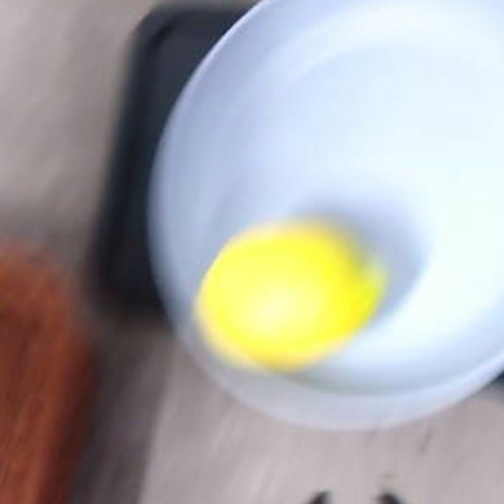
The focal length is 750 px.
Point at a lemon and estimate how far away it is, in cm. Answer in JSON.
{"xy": [286, 295], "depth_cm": 28.9}
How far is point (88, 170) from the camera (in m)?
0.405
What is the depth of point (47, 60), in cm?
42.1
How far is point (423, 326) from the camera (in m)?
0.321
